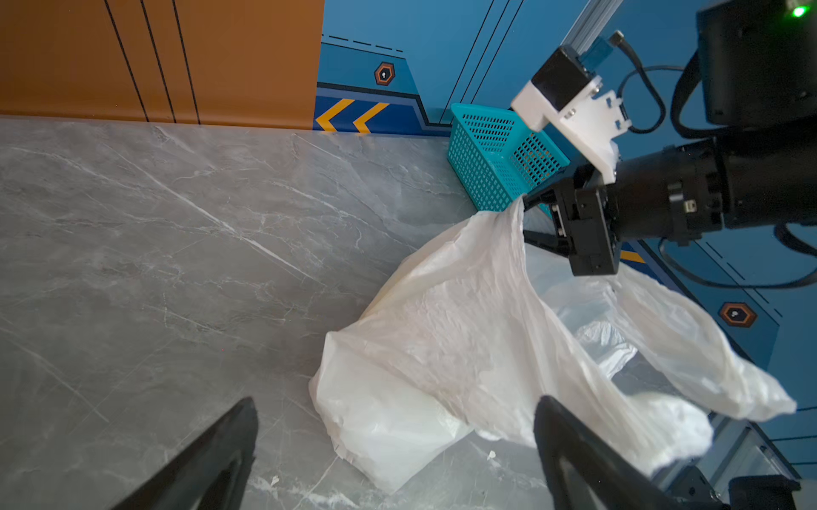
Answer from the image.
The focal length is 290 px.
In the photo, the plastic bag seen at 464,305 is found to the right of the gripper.
The axial distance from the jaws to the plastic bag seen at 464,305 is 10.1cm.
